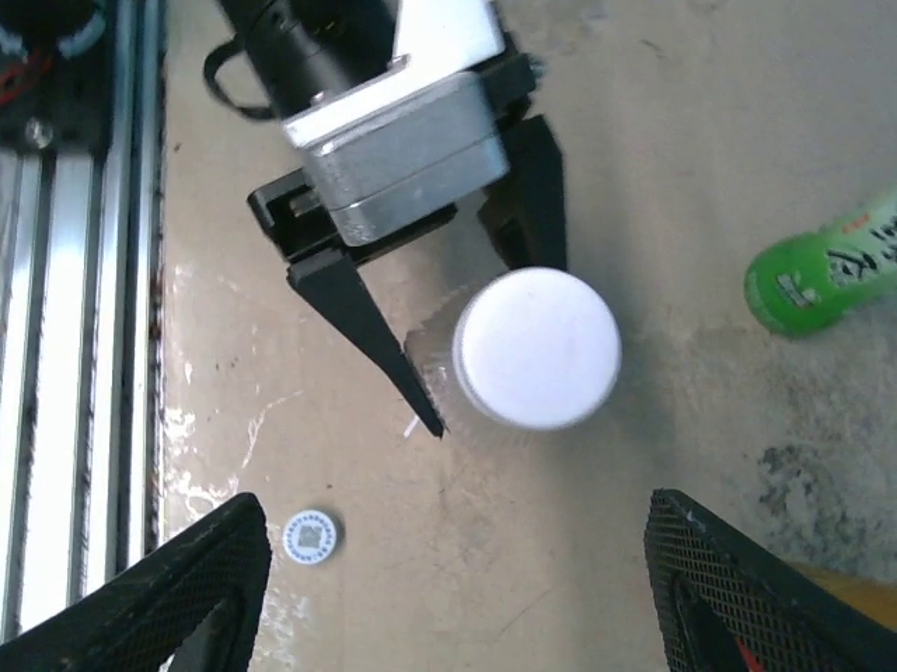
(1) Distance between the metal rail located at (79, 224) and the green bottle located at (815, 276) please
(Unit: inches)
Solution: 18.0 inches
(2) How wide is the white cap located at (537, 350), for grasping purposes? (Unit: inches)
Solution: 1.6 inches
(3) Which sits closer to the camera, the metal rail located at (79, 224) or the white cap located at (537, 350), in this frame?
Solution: the white cap
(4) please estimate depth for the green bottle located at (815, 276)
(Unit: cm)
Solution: 33.4 centimeters
